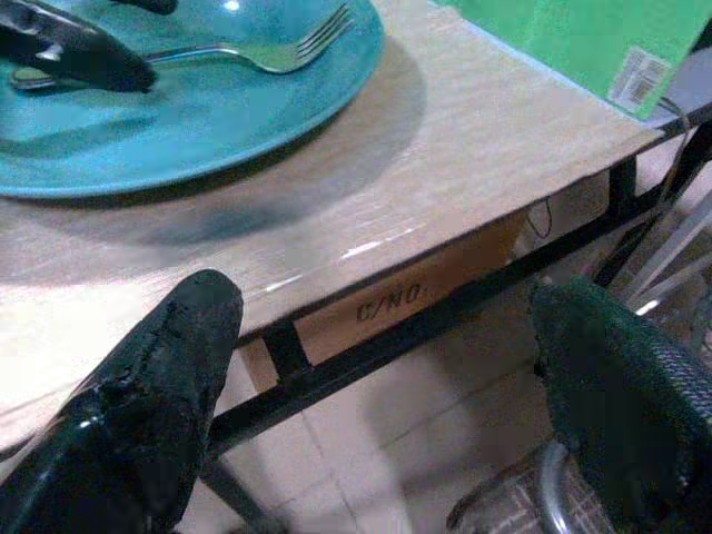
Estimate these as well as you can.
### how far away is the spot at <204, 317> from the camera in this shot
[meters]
The spot at <204, 317> sits about 0.081 m away.

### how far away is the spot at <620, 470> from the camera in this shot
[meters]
The spot at <620, 470> sits about 0.070 m away.

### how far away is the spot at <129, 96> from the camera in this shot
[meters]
The spot at <129, 96> sits about 0.230 m away.

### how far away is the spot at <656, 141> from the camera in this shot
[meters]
The spot at <656, 141> sits about 0.223 m away.

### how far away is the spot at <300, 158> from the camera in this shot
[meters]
The spot at <300, 158> sits about 0.207 m away.

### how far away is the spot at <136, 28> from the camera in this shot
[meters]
The spot at <136, 28> sits about 0.255 m away.

